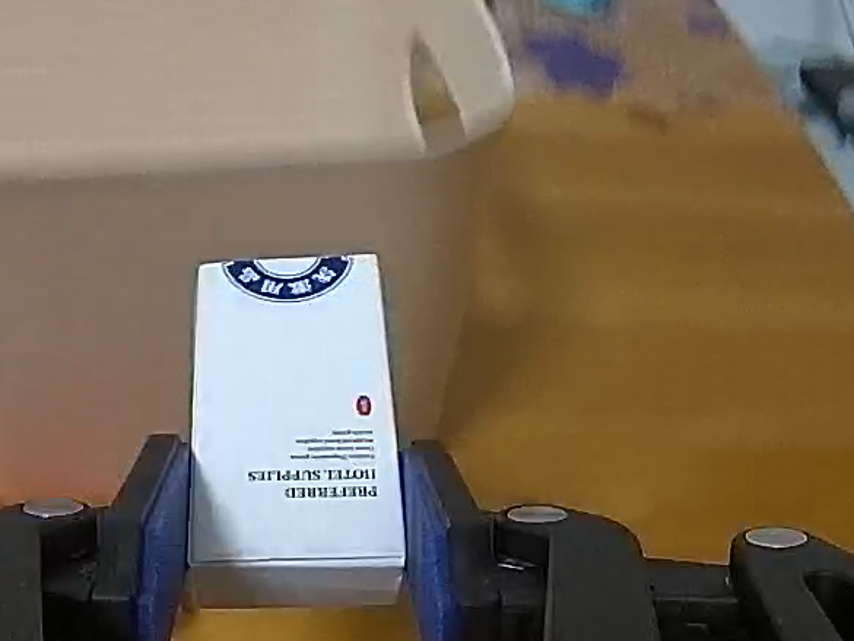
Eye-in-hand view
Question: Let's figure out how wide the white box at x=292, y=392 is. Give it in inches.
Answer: Roughly 1.1 in.

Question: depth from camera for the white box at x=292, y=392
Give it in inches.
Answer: Roughly 5.9 in from the viewpoint.

